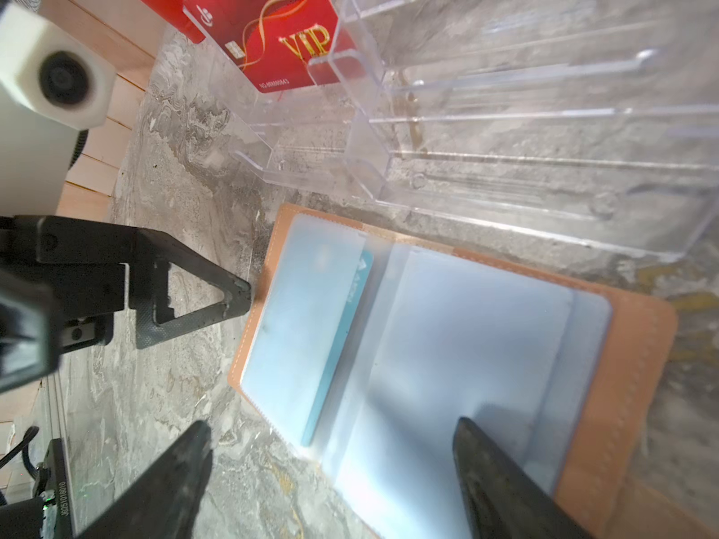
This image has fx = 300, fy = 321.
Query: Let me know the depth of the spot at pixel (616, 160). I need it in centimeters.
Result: Roughly 9.8 cm from the viewpoint.
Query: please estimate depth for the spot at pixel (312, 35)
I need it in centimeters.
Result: The camera is 12.4 cm from the spot at pixel (312, 35).
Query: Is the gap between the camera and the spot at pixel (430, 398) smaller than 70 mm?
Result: Nope
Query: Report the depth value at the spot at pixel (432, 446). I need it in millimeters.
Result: Maybe 105 mm.
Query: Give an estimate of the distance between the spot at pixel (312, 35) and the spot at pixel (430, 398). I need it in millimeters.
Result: ~142 mm
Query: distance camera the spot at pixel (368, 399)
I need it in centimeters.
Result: Estimated at 12.2 cm.
